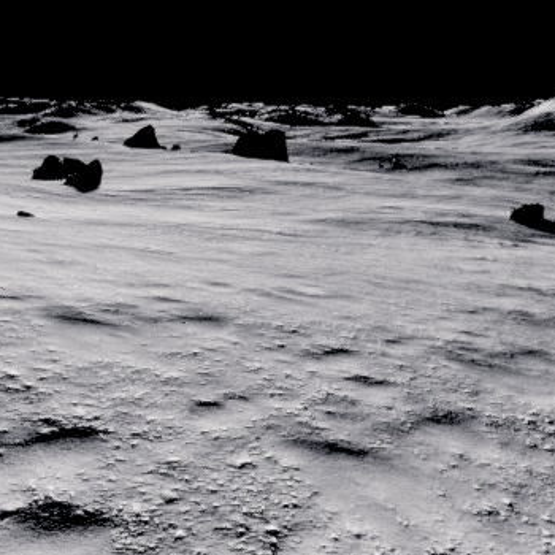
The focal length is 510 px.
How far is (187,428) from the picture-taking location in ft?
15.4

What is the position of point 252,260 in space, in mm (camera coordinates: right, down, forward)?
(-638, -408, 14774)

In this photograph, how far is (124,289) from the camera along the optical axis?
9.35 m

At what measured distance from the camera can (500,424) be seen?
5.79 m

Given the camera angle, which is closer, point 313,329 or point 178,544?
point 178,544

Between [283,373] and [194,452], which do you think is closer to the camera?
[194,452]

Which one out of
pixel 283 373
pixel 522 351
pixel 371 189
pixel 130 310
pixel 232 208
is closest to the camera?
pixel 283 373

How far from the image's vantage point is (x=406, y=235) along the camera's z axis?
24.9 meters

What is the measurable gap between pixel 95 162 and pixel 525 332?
131 feet

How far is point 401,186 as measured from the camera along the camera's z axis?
52841mm

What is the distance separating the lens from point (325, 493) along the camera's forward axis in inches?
157

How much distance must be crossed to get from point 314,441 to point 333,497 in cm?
87

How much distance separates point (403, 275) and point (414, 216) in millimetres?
18136

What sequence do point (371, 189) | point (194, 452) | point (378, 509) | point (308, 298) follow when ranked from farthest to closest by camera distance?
point (371, 189) > point (308, 298) > point (194, 452) > point (378, 509)

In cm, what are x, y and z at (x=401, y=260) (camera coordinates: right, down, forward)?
(446, -54, 1780)

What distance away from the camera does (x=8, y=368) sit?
5.39 meters

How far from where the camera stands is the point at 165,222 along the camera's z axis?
23856mm

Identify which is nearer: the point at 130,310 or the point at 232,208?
the point at 130,310

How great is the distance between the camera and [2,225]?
15.3 metres

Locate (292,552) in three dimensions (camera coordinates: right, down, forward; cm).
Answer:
(11, 189, 328)

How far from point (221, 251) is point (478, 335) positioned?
845 centimetres

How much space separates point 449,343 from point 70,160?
204 feet

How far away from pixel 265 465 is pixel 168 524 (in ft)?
3.55
